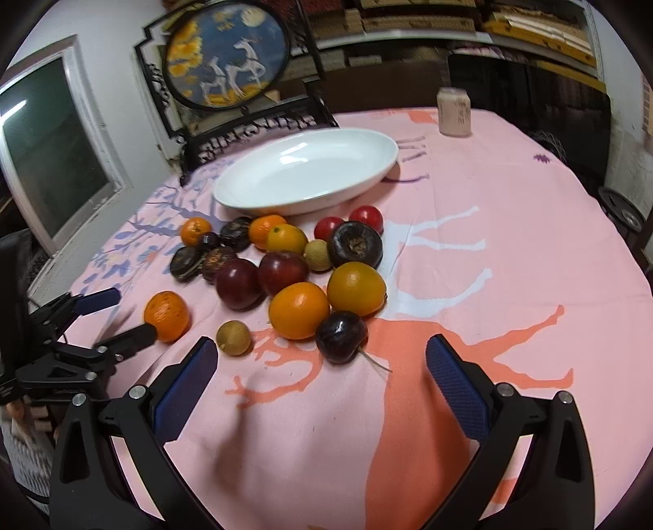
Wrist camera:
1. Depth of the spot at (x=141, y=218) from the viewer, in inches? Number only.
17.5
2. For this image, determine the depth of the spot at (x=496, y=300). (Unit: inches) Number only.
5.6
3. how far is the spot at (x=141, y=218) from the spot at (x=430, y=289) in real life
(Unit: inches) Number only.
22.3
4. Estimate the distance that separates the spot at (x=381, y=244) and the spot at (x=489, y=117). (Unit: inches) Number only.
22.8
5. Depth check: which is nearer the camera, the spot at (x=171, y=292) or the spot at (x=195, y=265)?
spot at (x=171, y=292)
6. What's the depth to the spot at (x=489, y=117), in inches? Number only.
17.6
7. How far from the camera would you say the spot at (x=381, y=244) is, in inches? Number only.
7.5
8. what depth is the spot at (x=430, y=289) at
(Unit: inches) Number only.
6.5
